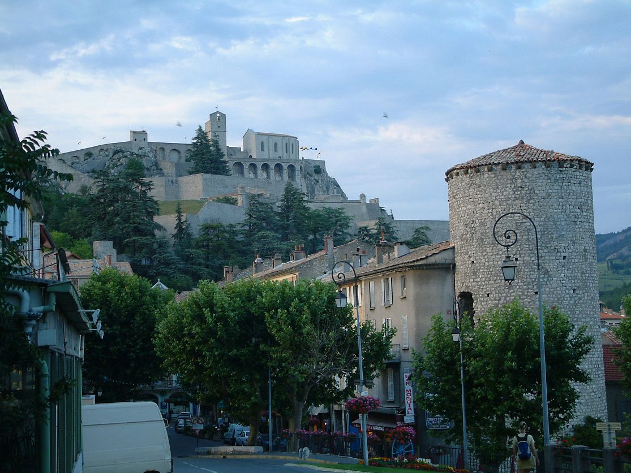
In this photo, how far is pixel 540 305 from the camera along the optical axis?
73.4 feet

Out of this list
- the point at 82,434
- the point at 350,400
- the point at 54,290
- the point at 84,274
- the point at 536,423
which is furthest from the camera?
the point at 84,274

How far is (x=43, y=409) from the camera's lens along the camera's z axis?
10.4 meters

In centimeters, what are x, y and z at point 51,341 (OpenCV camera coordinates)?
(-362, 143, 1172)

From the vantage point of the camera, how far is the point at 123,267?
7792 cm

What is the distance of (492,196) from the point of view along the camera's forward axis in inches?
1565

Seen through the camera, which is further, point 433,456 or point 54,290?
point 433,456

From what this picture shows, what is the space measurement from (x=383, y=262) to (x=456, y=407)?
17709 millimetres

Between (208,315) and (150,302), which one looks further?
(150,302)

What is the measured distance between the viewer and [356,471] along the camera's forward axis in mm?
25060

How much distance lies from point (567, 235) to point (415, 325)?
8576 millimetres

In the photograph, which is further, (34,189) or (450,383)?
(450,383)

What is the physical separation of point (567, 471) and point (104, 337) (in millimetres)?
29745

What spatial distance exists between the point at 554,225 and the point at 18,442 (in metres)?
31.5

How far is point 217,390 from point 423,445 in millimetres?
10079

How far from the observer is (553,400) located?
32342mm

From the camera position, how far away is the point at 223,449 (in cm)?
4071

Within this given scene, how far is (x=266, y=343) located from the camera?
40.3 m

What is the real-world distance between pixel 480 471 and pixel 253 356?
12.6 meters

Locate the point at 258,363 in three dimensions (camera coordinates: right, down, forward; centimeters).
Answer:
(-264, 591, 3996)

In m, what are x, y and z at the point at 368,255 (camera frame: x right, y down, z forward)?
(4.21, 1.48, 68.01)

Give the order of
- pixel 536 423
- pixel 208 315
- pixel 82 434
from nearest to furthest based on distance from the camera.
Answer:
pixel 82 434, pixel 536 423, pixel 208 315

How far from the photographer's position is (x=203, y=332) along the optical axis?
3918 centimetres
